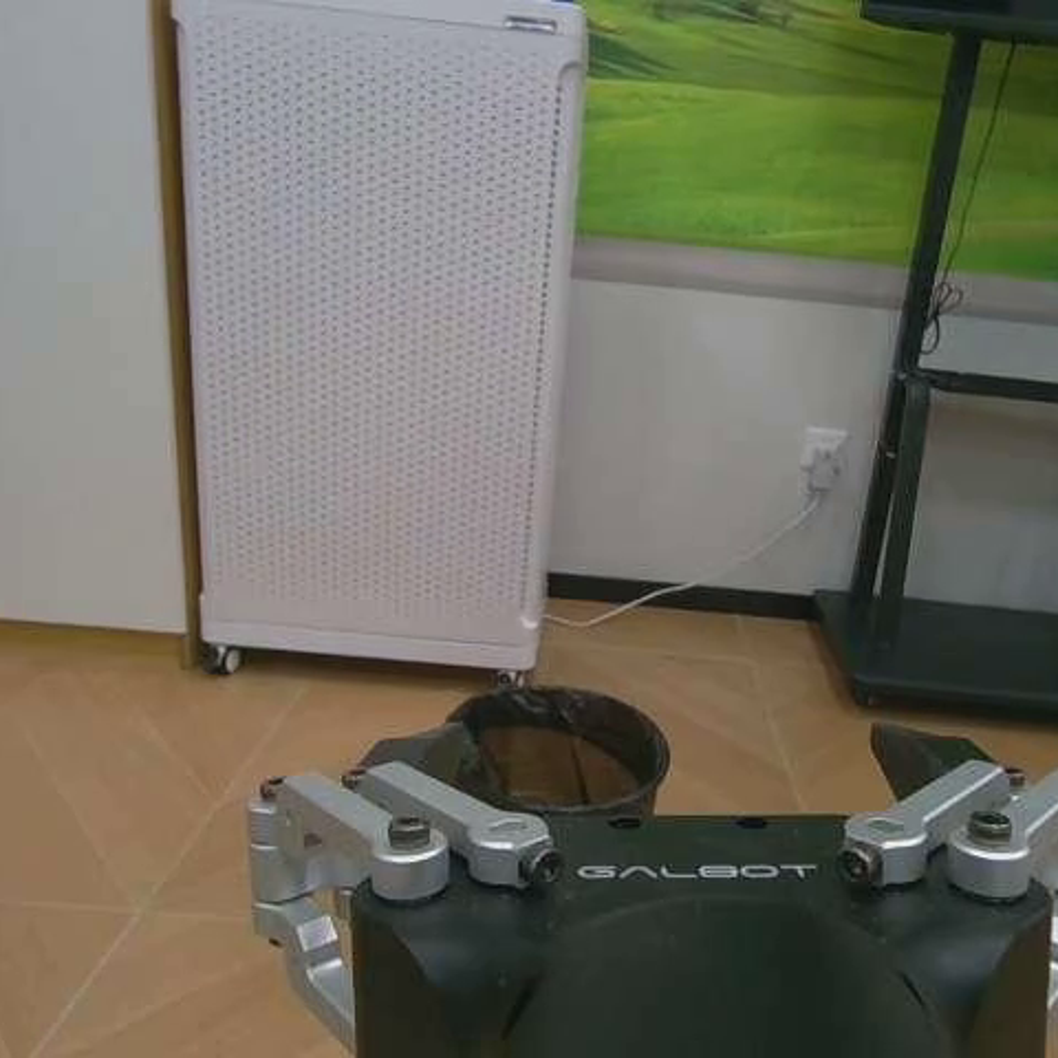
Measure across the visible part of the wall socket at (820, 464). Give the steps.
Real span: about 13.1 cm
Edges: (816, 489), (827, 428)
Span in the image = sqrt((827 - 816)^2 + (489 - 428)^2) = 62 px
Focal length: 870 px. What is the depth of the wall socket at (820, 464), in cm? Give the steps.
Distance = focal length * real span / span in the image = 870 * 13.1 / 62 = 183.8 cm
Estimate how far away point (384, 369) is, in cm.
132.5
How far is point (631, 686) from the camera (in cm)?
159.8
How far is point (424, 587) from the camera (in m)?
1.44
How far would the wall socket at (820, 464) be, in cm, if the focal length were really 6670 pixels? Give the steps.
Distance = focal length * real span / span in the image = 6670 * 13.1 / 62 = 1409.3 cm
